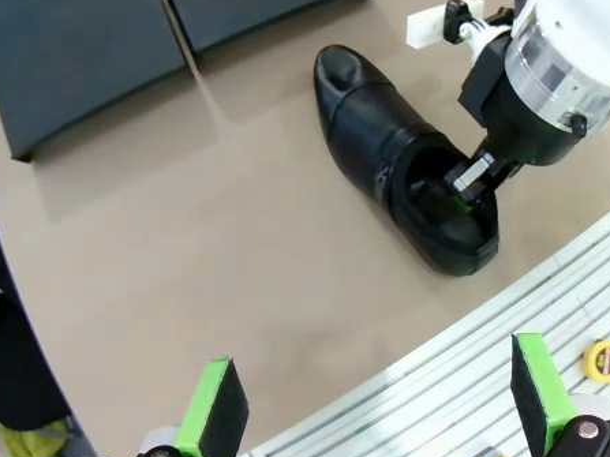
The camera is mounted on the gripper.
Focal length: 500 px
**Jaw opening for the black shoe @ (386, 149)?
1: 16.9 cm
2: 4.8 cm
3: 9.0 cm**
3

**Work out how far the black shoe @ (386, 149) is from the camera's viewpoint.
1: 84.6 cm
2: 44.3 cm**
2

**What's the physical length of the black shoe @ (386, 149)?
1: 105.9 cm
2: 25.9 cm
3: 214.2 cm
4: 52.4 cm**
2

